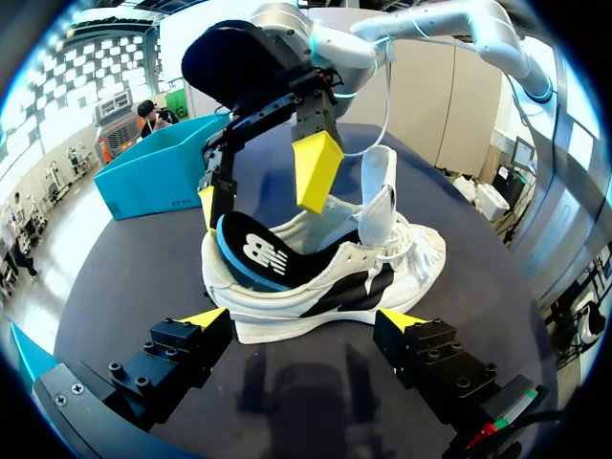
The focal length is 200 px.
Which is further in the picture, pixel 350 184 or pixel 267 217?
pixel 350 184

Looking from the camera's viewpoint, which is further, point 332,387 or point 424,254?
point 424,254

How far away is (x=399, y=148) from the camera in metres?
0.618

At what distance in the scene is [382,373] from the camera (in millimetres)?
162

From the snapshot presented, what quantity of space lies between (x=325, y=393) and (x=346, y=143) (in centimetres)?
67.1

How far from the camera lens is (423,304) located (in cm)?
21.6

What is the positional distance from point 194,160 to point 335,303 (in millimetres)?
370

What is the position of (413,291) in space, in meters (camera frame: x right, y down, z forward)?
(0.114, 0.060, 0.184)

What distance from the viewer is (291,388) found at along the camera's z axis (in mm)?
156

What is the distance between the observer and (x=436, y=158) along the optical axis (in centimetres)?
203.6

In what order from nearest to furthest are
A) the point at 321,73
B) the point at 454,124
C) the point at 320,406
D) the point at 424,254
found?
1. the point at 321,73
2. the point at 320,406
3. the point at 424,254
4. the point at 454,124

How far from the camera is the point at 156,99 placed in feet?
10.273

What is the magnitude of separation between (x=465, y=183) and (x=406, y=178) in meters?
1.984

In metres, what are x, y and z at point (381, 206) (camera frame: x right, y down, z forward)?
(0.047, -0.017, 0.118)

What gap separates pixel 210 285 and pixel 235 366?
102 mm

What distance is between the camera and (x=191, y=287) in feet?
0.795

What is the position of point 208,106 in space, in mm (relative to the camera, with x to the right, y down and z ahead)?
(-871, -1167, 1429)

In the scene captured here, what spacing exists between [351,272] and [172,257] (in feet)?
0.931

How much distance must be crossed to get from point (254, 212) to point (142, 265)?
0.234 m

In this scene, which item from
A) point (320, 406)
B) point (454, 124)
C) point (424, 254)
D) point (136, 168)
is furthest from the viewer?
point (454, 124)

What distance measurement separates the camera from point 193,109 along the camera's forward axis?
1.387 m

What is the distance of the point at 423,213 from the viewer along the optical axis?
0.349m

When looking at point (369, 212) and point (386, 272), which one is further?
point (386, 272)
